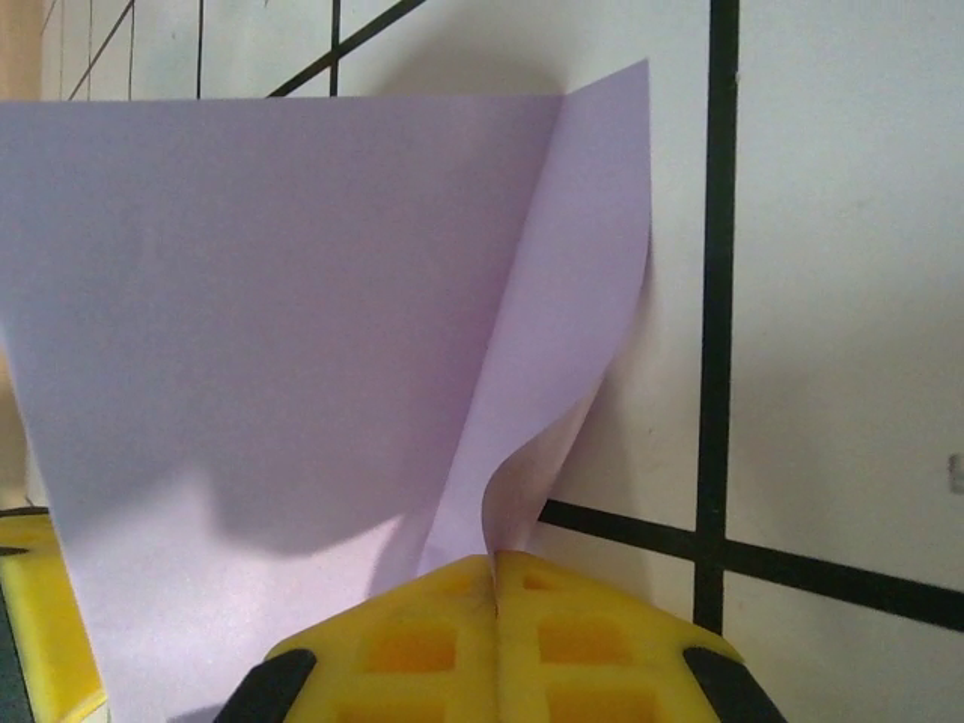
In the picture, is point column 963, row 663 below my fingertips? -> yes
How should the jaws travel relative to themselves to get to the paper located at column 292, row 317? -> left: 3.1 cm, then up: 3.9 cm, then forward: 1.6 cm
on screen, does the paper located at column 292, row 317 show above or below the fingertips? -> above
